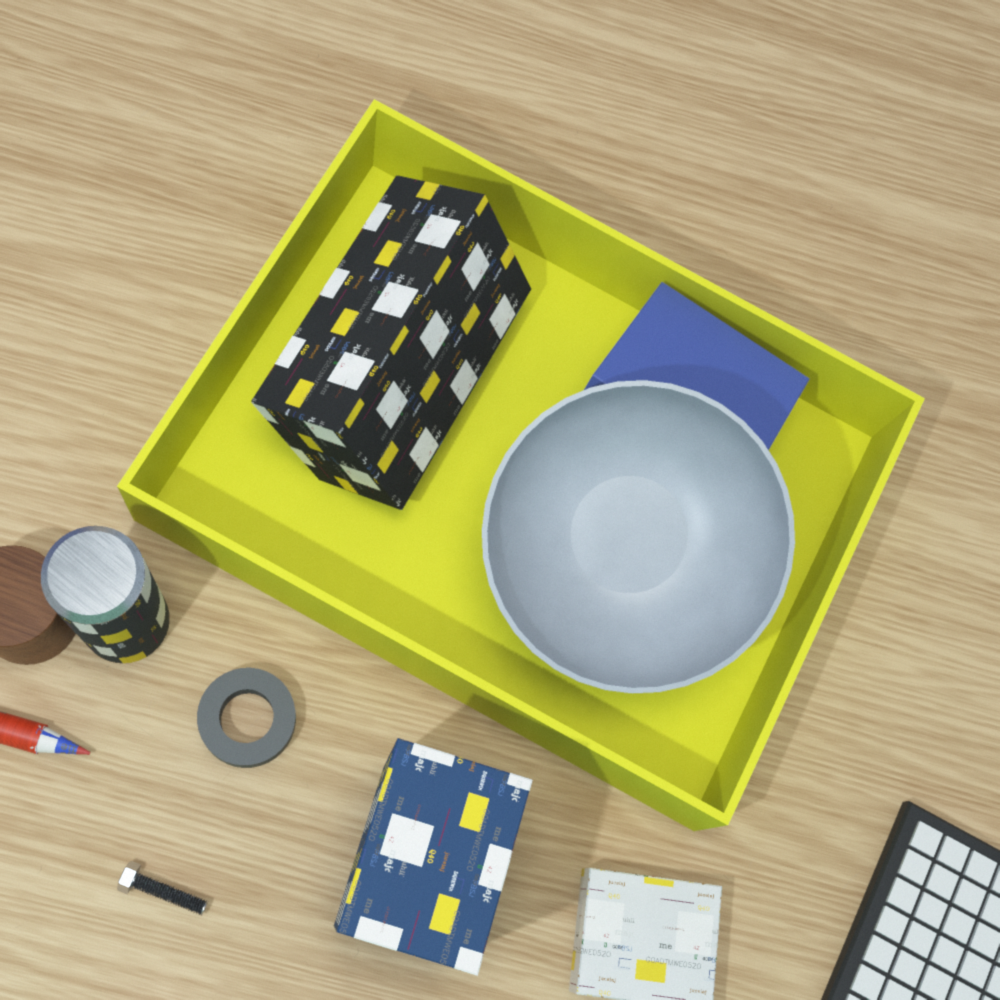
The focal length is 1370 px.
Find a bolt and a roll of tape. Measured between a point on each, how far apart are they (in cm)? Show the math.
Bolt: pixel (158, 889), depth ~ 79.4 cm
Roll of tape: pixel (233, 689), depth ~ 82.3 cm
Offset in the image plane ~ 11.8 cm
Depth offset = 82.3 - 79.4 = 2.9 cm
Straight-line distance = sqrt(offset in the image plane**2 + depth offset**2) = sqrt(11.8**2 + 2.9**2) = 12.2 cm
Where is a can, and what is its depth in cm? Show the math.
Position in the image: (106, 593)
Edge pixels: (66, 622), (147, 567)
Size in pixels = sqrt((147 - 66)**2 + (622 - 567)**2) = 98 px
Real size ~ 4.9 cm
Depth = focal length * real size / size in pixels = 1370 * 4.9 / 98 = 68.5 cm
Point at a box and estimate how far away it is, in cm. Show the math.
Position in the image: (433, 856)
Edge pixels: (405, 952), (464, 759)
Size in pixels = sqrt((464 - 405)**2 + (952 - 759)**2) = 202 px
Real size ~ 9.6 cm
Depth = focal length * real size / size in pixels = 1370 * 9.6 / 202 = 65.1 cm
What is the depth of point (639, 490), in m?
0.83
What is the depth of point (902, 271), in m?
0.98
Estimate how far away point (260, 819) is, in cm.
82.3
